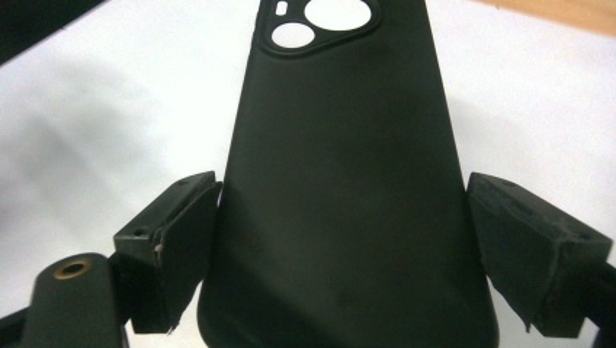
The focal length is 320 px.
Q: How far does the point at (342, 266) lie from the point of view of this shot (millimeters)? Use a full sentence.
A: In this image, the depth of the point at (342, 266) is roughly 77 millimeters.
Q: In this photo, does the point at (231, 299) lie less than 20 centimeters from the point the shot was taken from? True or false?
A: true
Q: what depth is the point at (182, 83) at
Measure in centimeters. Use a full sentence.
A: From the lens, the point at (182, 83) is about 29.1 centimeters away.
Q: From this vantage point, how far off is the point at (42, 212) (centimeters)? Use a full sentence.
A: The point at (42, 212) sits 23.9 centimeters from the camera.
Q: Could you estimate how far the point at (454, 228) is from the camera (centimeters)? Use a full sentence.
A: Along the camera's viewing axis, the point at (454, 228) is 8.0 centimeters out.
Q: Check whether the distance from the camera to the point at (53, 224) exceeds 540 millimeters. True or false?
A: false
